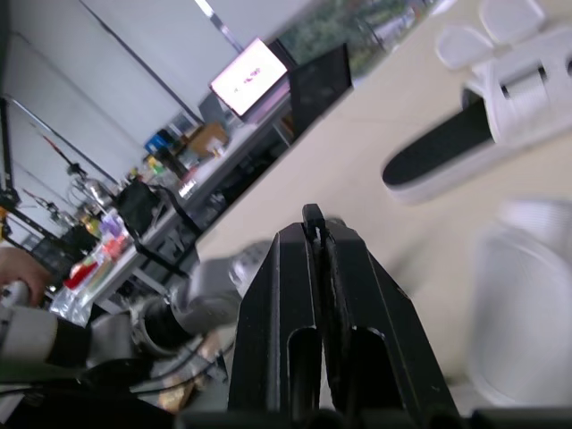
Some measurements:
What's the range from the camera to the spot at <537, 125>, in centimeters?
28.1 centimeters.

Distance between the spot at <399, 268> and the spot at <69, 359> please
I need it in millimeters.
It comes to 321 millimeters.

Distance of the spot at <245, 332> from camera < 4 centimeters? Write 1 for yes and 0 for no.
0

